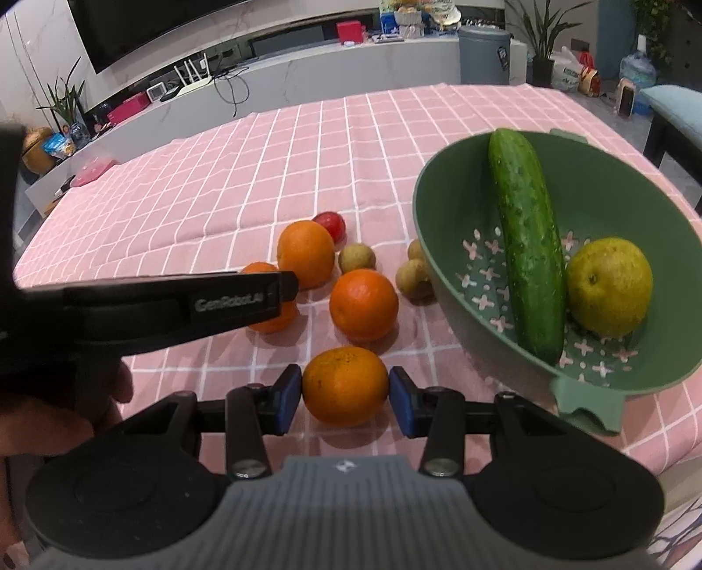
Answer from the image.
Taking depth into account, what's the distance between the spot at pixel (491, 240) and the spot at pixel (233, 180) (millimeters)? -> 305
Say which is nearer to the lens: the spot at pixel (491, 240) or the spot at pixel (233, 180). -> spot at pixel (491, 240)
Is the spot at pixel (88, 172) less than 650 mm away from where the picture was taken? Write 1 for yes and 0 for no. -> 0
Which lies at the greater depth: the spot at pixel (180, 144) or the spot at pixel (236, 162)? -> spot at pixel (180, 144)
